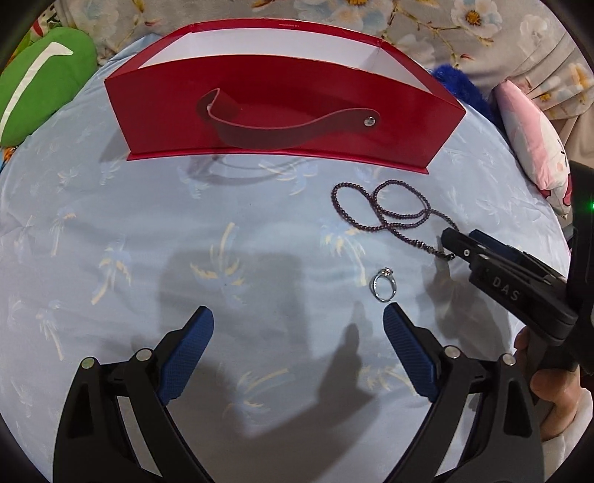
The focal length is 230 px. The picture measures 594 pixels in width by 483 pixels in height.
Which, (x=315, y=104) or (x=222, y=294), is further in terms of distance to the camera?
(x=315, y=104)

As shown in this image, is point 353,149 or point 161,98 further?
point 353,149

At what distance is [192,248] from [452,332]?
207 mm

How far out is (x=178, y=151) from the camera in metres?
0.181

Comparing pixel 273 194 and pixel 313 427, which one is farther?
pixel 273 194

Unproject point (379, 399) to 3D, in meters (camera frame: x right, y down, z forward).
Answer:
(0.054, 0.102, 0.114)

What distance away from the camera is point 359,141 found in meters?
0.190

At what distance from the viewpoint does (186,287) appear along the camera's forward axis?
5.16 inches

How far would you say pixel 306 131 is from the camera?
145 millimetres

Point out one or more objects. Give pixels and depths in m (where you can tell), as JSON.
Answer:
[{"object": "green cushion", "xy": [40, 81]}, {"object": "silver ring", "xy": [384, 288]}, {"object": "pale blue palm-print sheet", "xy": [111, 222], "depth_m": 0.140}, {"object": "open red box", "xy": [281, 123]}, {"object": "pink pillow", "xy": [535, 137]}, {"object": "dark beaded necklace", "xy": [402, 219]}]

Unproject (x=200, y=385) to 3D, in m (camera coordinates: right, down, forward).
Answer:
(-0.056, 0.084, 0.106)

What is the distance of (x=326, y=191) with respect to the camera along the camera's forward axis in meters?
0.184

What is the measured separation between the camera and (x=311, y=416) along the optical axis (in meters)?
0.106

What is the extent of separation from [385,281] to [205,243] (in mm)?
128

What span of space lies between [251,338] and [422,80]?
0.323 meters

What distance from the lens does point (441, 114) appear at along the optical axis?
6.04 inches

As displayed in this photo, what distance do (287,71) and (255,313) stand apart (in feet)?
0.533

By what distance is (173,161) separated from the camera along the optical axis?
17.8 cm
